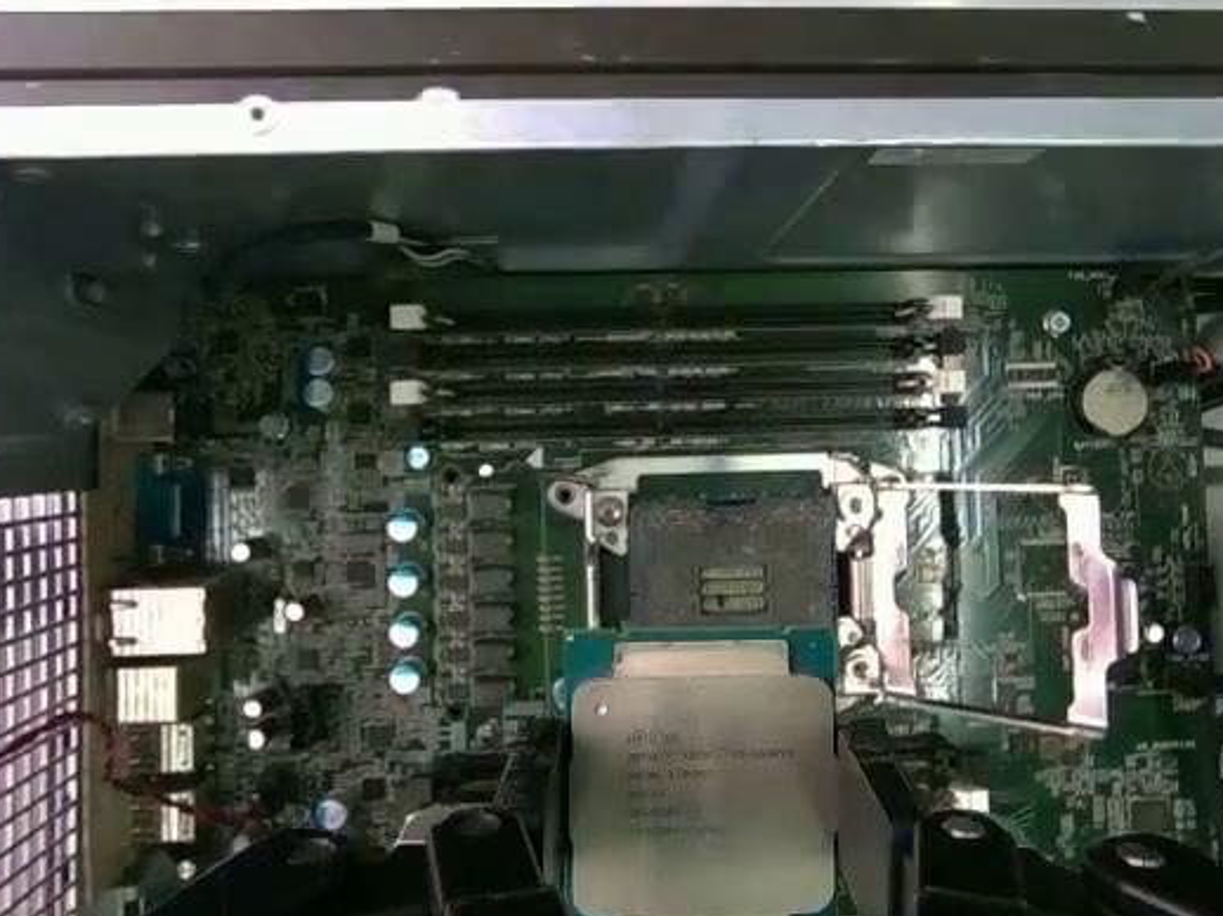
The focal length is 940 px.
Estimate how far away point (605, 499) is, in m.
0.262
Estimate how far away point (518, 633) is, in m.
0.264
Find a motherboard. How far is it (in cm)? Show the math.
Pixel: (426, 482)
Endpoints: (140, 565), (1207, 565)
Size in pixels = 1207 - 140 = 1067 px
Actual size: about 30.0 cm
Distance = focal length * actual size / size in pixels = 940 * 30.0 / 1067 = 26.4 cm
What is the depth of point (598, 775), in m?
0.149
